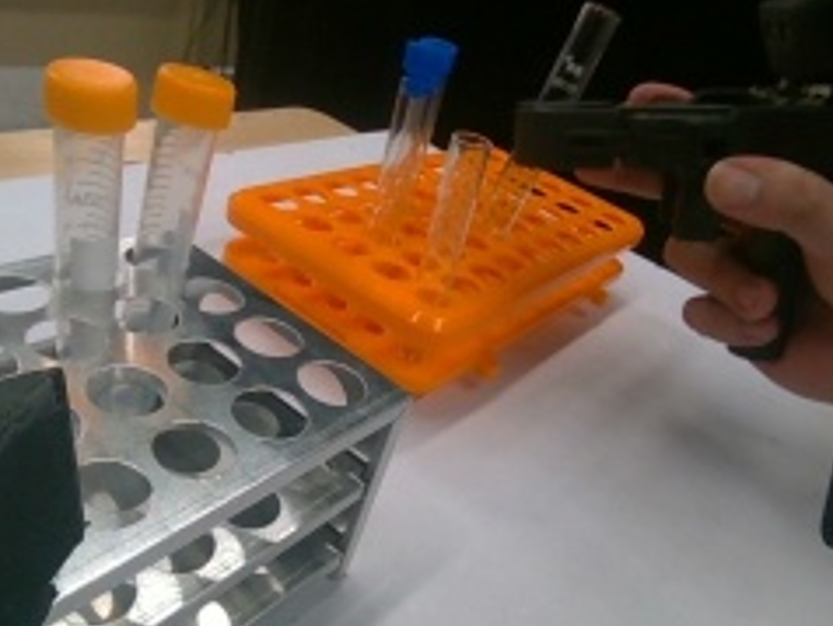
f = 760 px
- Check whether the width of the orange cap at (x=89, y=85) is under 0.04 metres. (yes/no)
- yes
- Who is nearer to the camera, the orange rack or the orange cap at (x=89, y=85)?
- the orange cap
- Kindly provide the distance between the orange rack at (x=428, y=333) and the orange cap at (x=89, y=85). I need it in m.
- 0.162 metres
